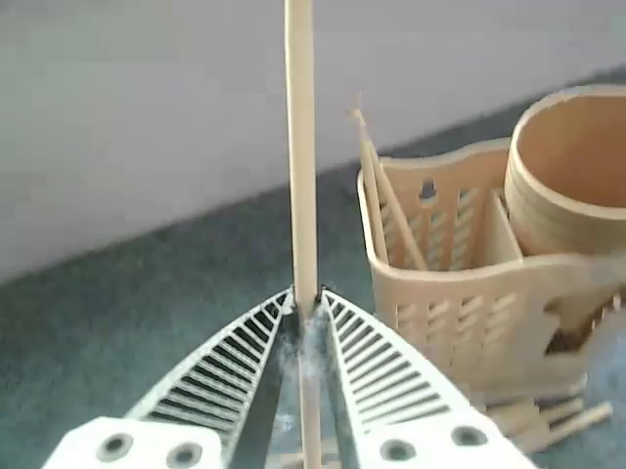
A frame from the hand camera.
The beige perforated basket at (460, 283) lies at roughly 19.2 cm from the camera.
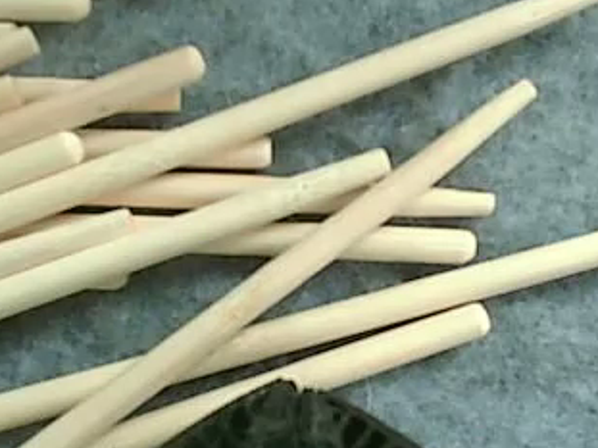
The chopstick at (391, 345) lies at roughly 13.7 cm from the camera.
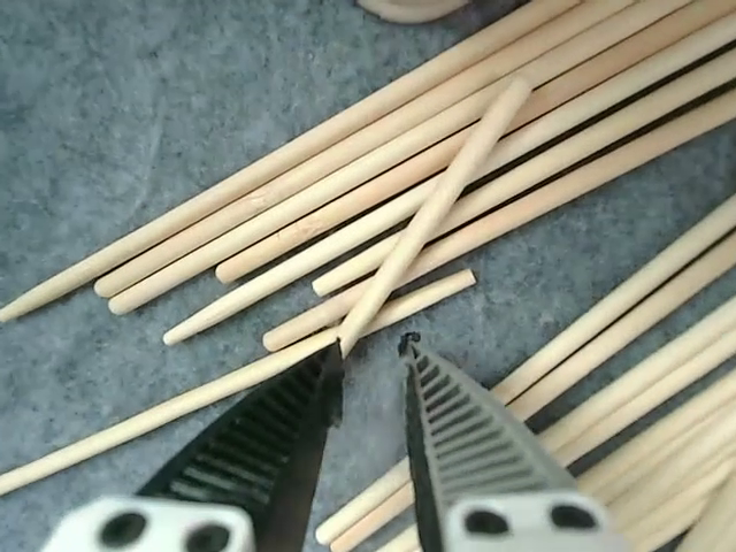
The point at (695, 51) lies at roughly 11.0 cm from the camera.
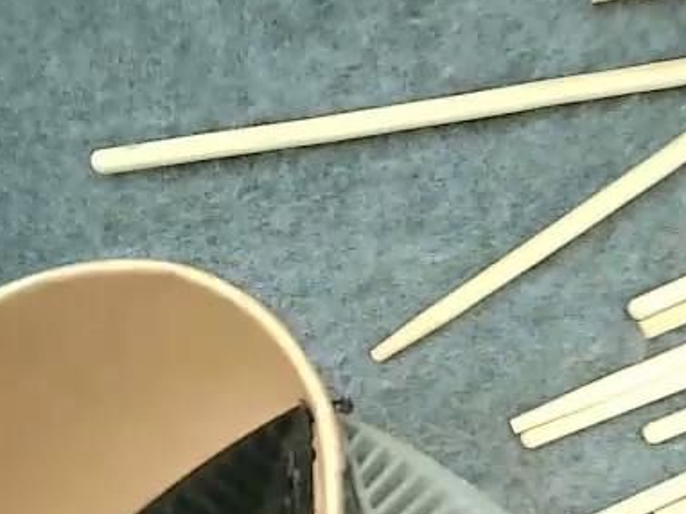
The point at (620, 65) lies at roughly 17.4 cm from the camera.
